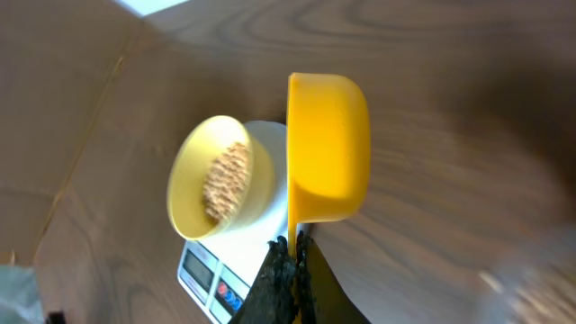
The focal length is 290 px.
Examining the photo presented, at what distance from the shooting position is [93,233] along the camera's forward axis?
0.620 m

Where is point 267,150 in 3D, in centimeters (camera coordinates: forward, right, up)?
(28.7, -1.7, 1.0)

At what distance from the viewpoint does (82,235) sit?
0.658 meters

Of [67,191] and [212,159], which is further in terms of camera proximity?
[67,191]

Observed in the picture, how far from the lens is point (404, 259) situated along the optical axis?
223mm

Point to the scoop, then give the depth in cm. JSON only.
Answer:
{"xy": [328, 148], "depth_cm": 10.0}

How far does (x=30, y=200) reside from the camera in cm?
81.8

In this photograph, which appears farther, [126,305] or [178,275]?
[126,305]

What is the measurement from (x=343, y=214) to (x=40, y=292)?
0.930 meters

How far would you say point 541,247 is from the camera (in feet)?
0.581

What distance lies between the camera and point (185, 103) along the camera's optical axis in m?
0.532

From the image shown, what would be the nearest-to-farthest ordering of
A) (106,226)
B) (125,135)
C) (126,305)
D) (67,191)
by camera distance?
(126,305), (106,226), (125,135), (67,191)

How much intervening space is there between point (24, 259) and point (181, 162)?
2.902 ft

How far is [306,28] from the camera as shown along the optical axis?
38.1cm

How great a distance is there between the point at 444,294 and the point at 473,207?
64 mm

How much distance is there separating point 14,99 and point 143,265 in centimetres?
64.8

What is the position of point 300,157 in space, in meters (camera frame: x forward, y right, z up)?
(0.099, 0.005, 0.001)

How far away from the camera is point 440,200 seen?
8.65 inches
